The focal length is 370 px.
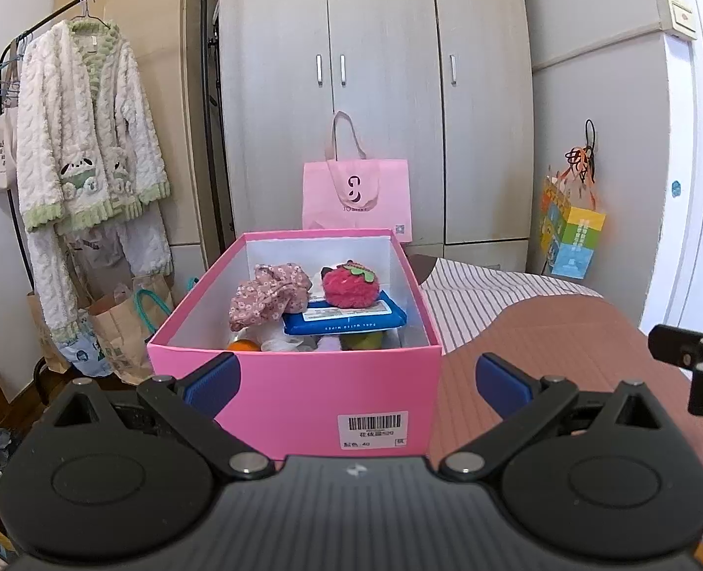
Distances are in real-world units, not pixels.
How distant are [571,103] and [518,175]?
34.1cm

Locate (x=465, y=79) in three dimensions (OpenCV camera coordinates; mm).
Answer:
(371, -667, 1021)

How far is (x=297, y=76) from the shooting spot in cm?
99.4

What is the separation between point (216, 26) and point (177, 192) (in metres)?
0.61

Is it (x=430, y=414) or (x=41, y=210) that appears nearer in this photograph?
(x=430, y=414)

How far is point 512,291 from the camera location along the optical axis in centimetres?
54.0

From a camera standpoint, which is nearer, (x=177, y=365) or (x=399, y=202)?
(x=177, y=365)

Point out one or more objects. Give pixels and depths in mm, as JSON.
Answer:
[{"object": "flowery cloth scrunchie", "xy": [272, 299], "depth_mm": 328}, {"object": "pink box", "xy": [301, 400], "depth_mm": 240}, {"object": "fuzzy red strawberry toy", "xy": [351, 286], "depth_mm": 373}]

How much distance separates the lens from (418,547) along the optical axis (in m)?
0.04

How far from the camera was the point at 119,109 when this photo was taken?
2.958 feet

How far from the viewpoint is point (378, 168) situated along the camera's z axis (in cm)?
104.7

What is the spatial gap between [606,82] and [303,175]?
2.988 feet

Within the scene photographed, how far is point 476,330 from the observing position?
0.45 metres

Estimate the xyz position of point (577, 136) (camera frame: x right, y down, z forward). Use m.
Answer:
(0.673, -0.435, 0.881)

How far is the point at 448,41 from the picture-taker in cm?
96.8

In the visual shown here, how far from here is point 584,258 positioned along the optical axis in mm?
823

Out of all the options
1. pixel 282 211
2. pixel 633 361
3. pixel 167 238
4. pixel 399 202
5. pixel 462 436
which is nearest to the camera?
pixel 462 436

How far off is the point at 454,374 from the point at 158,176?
1.11 metres
